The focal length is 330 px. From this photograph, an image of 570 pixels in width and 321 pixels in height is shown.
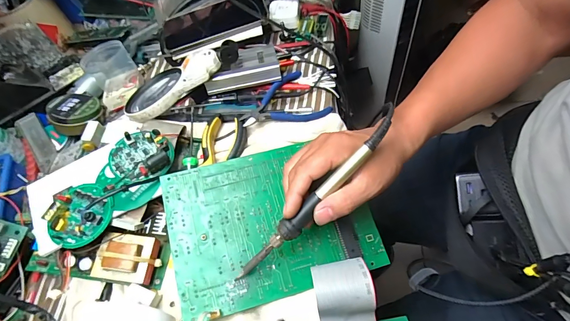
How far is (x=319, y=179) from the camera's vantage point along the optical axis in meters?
0.32

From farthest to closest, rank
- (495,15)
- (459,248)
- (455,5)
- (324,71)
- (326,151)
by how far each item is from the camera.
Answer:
1. (455,5)
2. (324,71)
3. (459,248)
4. (495,15)
5. (326,151)

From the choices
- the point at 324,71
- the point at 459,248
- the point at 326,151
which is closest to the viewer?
the point at 326,151

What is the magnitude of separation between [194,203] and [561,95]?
15.91 inches

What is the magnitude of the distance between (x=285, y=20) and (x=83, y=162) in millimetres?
356

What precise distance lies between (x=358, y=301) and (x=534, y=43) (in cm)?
32.2

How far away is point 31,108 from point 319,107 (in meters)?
0.44

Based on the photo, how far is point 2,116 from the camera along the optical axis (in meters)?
0.49

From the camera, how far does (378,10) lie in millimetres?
787

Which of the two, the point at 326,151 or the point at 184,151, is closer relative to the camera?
the point at 326,151

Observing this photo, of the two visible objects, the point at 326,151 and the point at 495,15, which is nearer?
the point at 326,151

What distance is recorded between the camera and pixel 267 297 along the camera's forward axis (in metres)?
0.34

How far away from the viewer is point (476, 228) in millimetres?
389

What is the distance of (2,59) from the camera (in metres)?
0.51

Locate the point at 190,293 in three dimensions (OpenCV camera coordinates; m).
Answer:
(-0.094, 0.132, 0.332)

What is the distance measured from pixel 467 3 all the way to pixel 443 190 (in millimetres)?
1128

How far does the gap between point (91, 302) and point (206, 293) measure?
0.455 ft

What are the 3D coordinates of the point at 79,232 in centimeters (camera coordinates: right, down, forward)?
(-21.5, 7.5, 34.9)

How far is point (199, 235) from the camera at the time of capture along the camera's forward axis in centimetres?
35.5

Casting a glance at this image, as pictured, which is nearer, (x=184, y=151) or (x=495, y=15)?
(x=495, y=15)

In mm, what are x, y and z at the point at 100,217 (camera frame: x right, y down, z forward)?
(-196, 61, 356)

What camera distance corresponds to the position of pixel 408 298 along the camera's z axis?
0.49 m

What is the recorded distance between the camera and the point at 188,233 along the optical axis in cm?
35.5
